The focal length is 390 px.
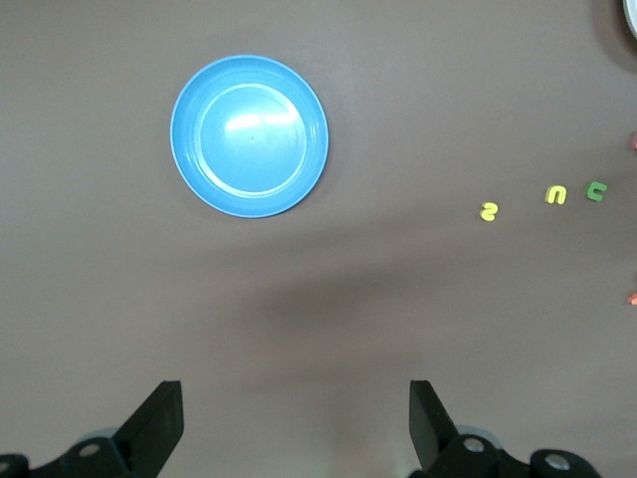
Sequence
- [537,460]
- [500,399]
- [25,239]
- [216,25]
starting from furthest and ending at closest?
[500,399], [25,239], [216,25], [537,460]

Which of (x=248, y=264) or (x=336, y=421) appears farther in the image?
(x=336, y=421)

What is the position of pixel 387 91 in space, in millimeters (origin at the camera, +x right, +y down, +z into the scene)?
(84, -195, 492)

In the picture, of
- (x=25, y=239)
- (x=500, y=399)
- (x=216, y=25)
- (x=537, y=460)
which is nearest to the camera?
(x=537, y=460)

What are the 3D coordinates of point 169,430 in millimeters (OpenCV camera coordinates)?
(-55, 67, 138)

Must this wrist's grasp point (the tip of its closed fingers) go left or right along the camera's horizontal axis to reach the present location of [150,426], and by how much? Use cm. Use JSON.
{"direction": "left", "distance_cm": 4.4}

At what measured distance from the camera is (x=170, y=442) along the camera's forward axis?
13.6cm

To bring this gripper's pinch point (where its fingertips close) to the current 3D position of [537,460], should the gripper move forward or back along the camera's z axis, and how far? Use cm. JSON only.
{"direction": "back", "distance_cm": 6.7}

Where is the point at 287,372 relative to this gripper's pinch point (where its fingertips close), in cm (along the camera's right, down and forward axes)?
(-4.1, 13.2, 41.5)

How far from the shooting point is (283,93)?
48.2 cm

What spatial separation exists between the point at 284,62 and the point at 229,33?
2.93 inches

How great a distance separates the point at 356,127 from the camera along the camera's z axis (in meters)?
0.502

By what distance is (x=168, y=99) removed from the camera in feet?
1.597

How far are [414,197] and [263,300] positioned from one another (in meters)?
0.255

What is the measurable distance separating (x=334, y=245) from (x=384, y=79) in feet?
0.740

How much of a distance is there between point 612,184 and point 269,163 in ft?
1.547

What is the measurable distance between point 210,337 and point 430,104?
1.455 feet

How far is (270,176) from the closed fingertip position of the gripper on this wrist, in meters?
0.378

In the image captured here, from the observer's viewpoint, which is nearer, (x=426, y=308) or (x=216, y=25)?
(x=216, y=25)

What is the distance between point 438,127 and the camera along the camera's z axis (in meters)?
0.504

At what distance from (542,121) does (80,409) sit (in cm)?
78.6

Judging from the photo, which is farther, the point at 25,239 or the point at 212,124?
the point at 25,239

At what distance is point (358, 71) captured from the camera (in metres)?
0.486

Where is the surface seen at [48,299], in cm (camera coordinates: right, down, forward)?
(-38.8, 7.9, 54.3)

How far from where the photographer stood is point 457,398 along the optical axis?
59.7cm

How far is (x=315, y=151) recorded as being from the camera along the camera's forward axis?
493 millimetres

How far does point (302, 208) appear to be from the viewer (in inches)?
20.60
